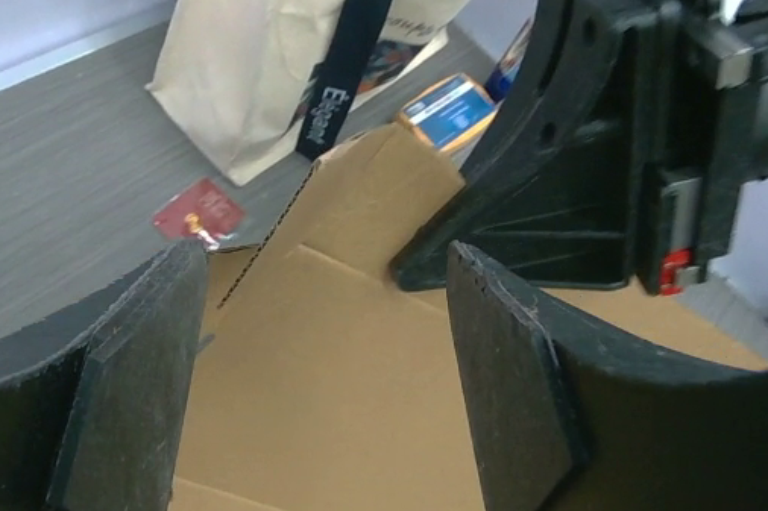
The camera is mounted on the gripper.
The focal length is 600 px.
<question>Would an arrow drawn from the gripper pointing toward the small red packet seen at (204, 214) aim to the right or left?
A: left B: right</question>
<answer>A</answer>
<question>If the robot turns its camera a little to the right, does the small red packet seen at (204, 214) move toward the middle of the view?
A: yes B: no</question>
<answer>B</answer>
